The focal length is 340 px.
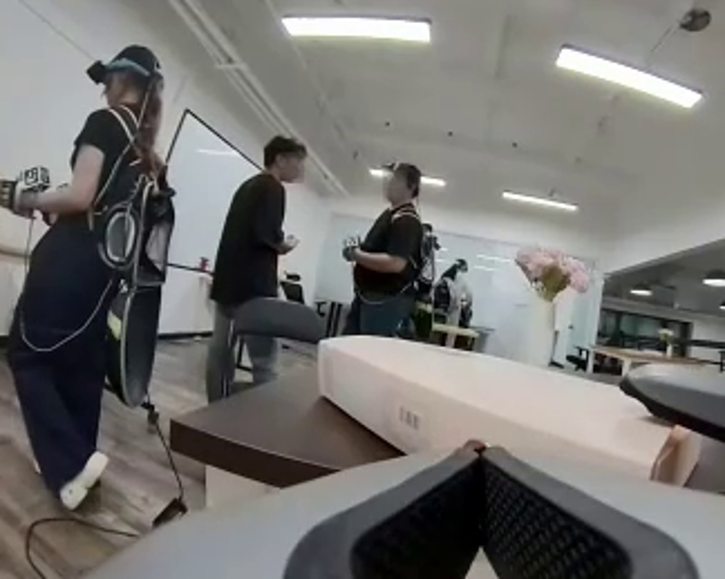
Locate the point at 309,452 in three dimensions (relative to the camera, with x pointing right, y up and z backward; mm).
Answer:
(-42, -117, -243)

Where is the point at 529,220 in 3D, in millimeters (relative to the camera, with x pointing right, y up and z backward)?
(2983, 1296, -5578)

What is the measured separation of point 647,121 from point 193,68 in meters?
5.349

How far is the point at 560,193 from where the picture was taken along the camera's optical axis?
5.370 m

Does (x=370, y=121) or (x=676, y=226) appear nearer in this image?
(x=676, y=226)

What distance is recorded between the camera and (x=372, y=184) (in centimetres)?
642.9

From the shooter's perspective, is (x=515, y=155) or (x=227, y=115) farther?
(x=515, y=155)

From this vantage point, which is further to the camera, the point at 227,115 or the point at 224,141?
the point at 227,115

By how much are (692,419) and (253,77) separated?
4188 mm

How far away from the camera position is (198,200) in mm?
2364

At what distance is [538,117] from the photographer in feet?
12.732

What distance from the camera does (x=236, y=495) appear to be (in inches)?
10.19

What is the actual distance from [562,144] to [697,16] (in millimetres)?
3472

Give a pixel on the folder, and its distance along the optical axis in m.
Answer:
(477, 403), 0.189 m

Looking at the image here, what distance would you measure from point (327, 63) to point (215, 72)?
1.484 m

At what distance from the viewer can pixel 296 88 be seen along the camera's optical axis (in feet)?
15.178

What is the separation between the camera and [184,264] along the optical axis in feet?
7.783

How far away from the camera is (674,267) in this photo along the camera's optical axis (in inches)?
176.02
